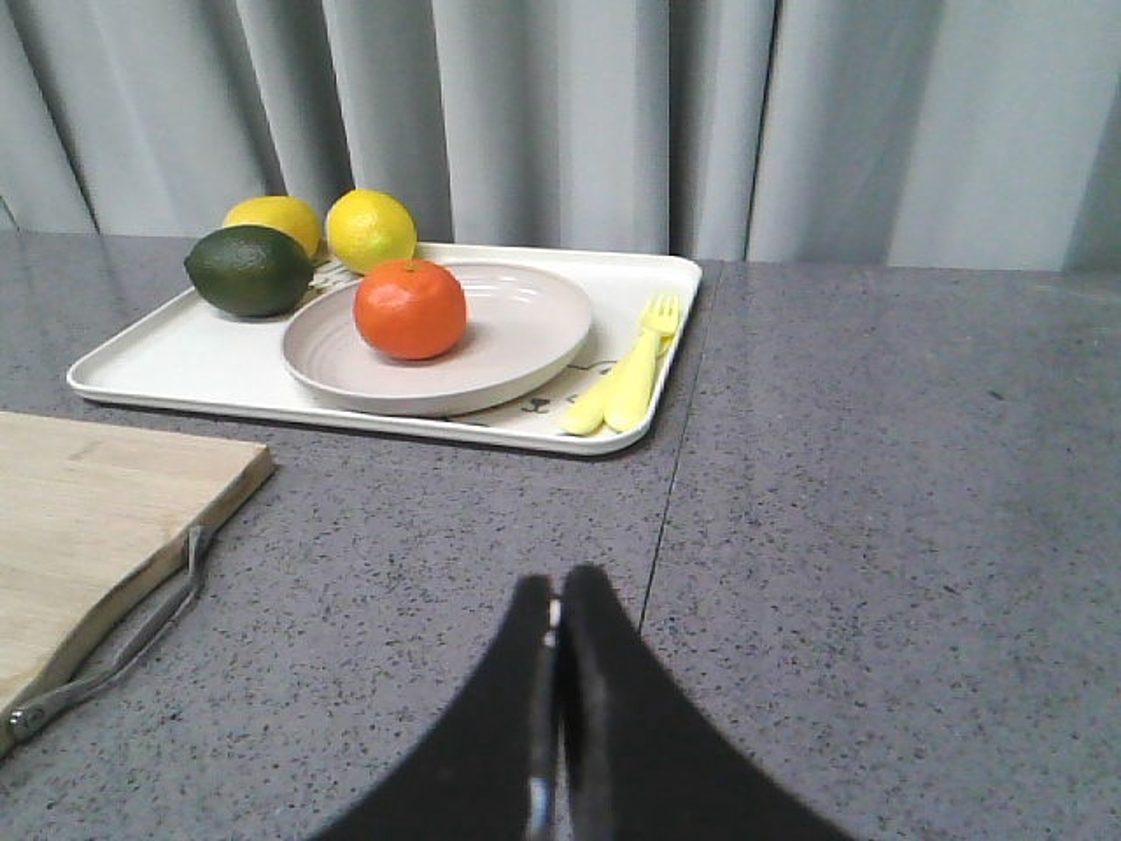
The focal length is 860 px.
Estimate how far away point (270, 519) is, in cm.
42.8
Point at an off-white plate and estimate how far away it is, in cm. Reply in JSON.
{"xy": [528, 314], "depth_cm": 61.0}
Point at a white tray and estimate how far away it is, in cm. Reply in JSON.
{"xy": [184, 358], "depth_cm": 58.2}
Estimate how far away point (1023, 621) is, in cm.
34.3
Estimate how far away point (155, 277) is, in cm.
71.8
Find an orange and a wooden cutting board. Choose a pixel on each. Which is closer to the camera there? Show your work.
Orange: at (410, 302), depth ≈ 52.2 cm
Wooden cutting board: at (102, 500), depth ≈ 42.3 cm
Comparison: 42.3 < 52.2
Answer: wooden cutting board
